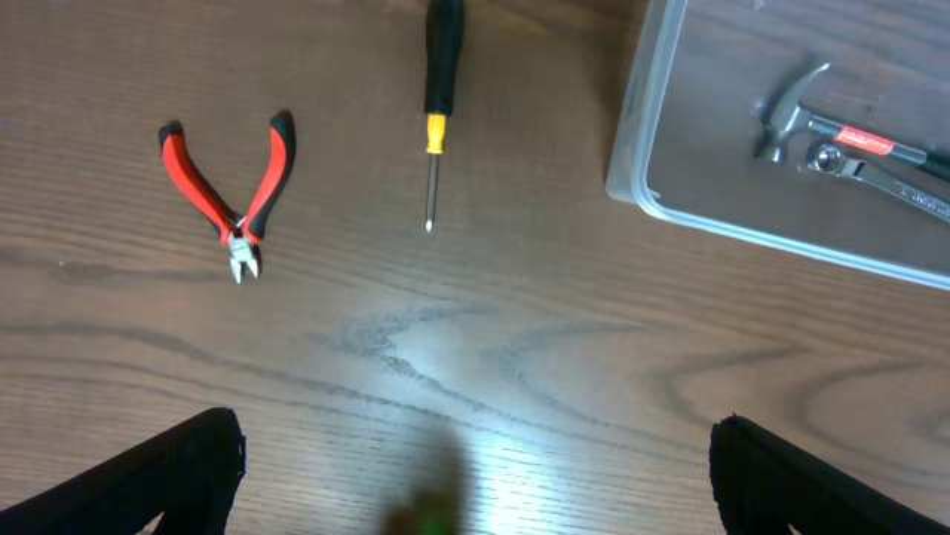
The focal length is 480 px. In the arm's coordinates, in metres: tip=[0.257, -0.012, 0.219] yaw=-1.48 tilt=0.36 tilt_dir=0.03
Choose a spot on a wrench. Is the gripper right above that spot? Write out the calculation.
Wrench: at (829, 162)
Spot straight below the gripper: (468, 285)
Gap right in the picture ~ 0.238 m
Gap up in the picture ~ 0.086 m
Picture right, in the arm's axes = (cos(yaw), sin(yaw)) = (cos(-1.48), sin(-1.48)) = (0.091, -0.996)
Picture up, in the arm's axes = (-sin(yaw), cos(yaw)) = (0.996, 0.091)
Move = gap right * picture right + gap up * picture up = 0.238 * (0.091, -0.996) + 0.086 * (0.996, 0.091) = (0.107, -0.229) m
Goal = tip + move = (0.257, -0.012) + (0.107, -0.229) = (0.364, -0.241) m
Length of the move = sqrt(0.107**2 + (-0.229)**2) = 0.253 m
Lined up (within 0.02 m)? 0.253 >= 0.02, so no
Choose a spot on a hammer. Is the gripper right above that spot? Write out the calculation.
Hammer: at (793, 118)
Spot straight below the gripper: (468, 285)
Gap right in the picture ~ 0.211 m
Gap up in the picture ~ 0.113 m
Picture right, in the arm's axes = (cos(yaw), sin(yaw)) = (cos(-1.48), sin(-1.48)) = (0.091, -0.996)
Picture up, in the arm's axes = (-sin(yaw), cos(yaw)) = (0.996, 0.091)
Move = gap right * picture right + gap up * picture up = 0.211 * (0.091, -0.996) + 0.113 * (0.996, 0.091) = (0.132, -0.200) m
Goal = tip + move = (0.257, -0.012) + (0.132, -0.200) = (0.389, -0.212) m
Length of the move = sqrt(0.132**2 + (-0.200)**2) = 0.240 m
Lined up (within 0.02 m)? 0.240 >= 0.02, so no
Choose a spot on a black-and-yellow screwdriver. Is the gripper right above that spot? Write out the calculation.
Black-and-yellow screwdriver: at (440, 46)
Spot straight below the gripper: (468, 285)
Gap right in the picture ~ -0.019 m
Gap up in the picture ~ 0.151 m
Picture right, in the arm's axes = (cos(yaw), sin(yaw)) = (cos(-1.48), sin(-1.48)) = (0.091, -0.996)
Picture up, in the arm's axes = (-sin(yaw), cos(yaw)) = (0.996, 0.091)
Move = gap right * picture right + gap up * picture up = -0.019 * (0.091, -0.996) + 0.151 * (0.996, 0.091) = (0.149, 0.033) m
Goal = tip + move = (0.257, -0.012) + (0.149, 0.033) = (0.406, 0.021) m
Length of the move = sqrt(0.149**2 + 0.033**2) = 0.153 m
Lined up (within 0.02 m)? 0.153 >= 0.02, so no
